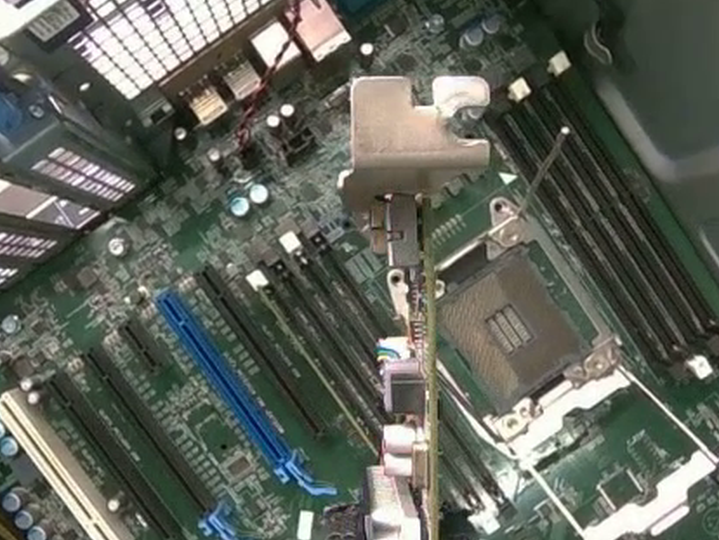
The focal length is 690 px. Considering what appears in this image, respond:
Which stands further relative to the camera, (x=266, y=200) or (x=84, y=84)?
(x=266, y=200)

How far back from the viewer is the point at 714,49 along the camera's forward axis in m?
0.234

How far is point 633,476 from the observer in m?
0.307

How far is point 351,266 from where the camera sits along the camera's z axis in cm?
30.4

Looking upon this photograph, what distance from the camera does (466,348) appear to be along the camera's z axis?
0.995 feet

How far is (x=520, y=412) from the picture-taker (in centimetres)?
30.2

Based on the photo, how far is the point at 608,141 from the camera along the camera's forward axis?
310 millimetres

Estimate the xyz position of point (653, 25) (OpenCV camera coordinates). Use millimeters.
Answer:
(107, -89, 255)

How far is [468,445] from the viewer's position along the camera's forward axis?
30.0cm

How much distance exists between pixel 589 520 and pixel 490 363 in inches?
3.43

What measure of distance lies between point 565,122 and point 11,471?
29.1cm

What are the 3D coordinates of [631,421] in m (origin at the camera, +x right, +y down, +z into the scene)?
(0.124, 0.069, 0.308)

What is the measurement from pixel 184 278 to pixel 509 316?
5.70 inches

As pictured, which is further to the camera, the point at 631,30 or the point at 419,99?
the point at 419,99

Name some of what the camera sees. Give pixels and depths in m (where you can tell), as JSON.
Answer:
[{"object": "gpu", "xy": [407, 480]}, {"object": "bare CPU socket", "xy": [520, 330], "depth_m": 0.305}]

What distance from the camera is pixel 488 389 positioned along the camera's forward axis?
0.994 ft

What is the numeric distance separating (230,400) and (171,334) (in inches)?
1.56
